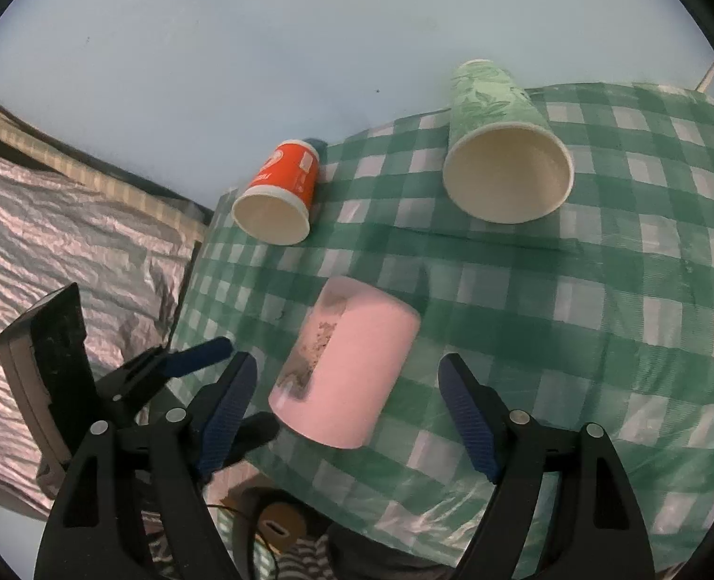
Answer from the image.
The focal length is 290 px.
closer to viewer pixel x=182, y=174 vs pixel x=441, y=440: pixel x=441, y=440
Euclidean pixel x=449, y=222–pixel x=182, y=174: 535 mm
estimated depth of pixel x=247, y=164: 432 mm
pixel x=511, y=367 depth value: 158 mm
